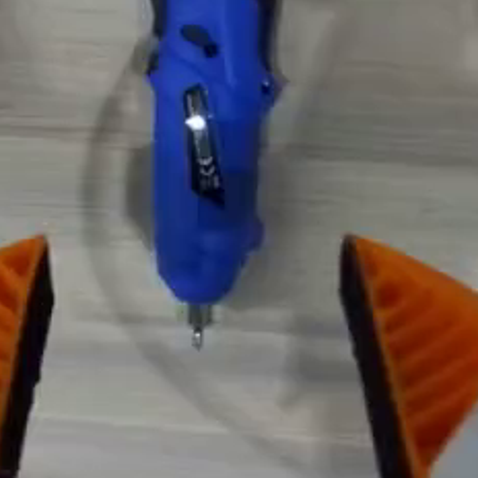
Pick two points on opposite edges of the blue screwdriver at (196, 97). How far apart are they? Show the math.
True span ≈ 5.1 cm
Opposite edges: (152, 98), (274, 96)
Span in the image = √((274 − 152)² + (98 − 96)²) = 122 px
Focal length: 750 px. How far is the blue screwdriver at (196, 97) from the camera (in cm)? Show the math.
Distance from the camera = focal length × true span ÷ span in the image = 750 × 5.1 ÷ 122 = 31.4 cm
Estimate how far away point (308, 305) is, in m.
0.37
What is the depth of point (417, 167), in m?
0.35
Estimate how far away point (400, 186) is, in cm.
35.2
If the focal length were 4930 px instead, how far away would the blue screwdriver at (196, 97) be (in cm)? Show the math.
Distance from the camera = focal length × true span ÷ span in the image = 4930 × 5.1 ÷ 122 = 206.1 cm
